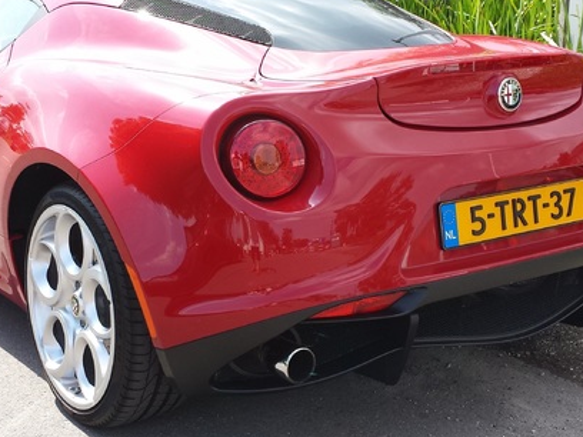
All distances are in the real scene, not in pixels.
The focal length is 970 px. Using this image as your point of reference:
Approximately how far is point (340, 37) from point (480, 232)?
0.82m

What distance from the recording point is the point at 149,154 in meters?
2.50

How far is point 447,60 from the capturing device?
8.78ft

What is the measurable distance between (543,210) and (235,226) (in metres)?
0.96

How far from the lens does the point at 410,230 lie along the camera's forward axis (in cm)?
251

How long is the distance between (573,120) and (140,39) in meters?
1.35

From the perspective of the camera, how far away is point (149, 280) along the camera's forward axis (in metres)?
2.45

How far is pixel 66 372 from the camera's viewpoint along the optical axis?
2.98 metres

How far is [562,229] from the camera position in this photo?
2.84m

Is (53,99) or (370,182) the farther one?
(53,99)

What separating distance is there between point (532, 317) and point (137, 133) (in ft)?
4.48

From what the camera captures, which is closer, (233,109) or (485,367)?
(233,109)

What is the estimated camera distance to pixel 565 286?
10.5 ft

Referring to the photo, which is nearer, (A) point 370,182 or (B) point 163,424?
(A) point 370,182

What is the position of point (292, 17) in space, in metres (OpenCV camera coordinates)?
(0.00, -0.65, 3.13)

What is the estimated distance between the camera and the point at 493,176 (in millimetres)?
2650

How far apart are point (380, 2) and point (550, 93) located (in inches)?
42.8

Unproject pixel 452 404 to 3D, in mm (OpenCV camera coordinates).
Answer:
(509, 591, 3094)

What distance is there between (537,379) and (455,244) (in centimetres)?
93

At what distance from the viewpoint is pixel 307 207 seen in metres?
2.39

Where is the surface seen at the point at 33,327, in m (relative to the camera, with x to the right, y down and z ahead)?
(-0.84, 0.35, 3.11)
